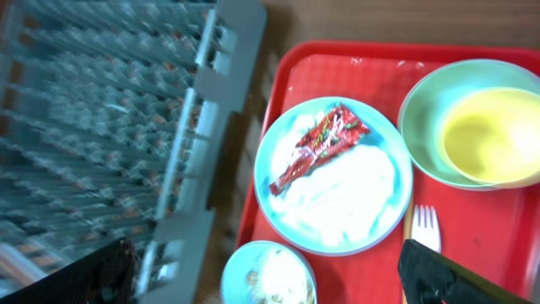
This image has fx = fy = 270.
To back away from the green bowl seen at (467, 76), should the gripper move toward the right or left side of the image?

Left.

To grab the plate seen at (383, 138), should the gripper move toward the right or left side of the image?

Right.

If I draw an arrow from the gripper to the yellow cup, does it point right or left?

Right.

In the camera's view, would moving the gripper a little to the left bring it sideways nearer to the yellow cup?

No.

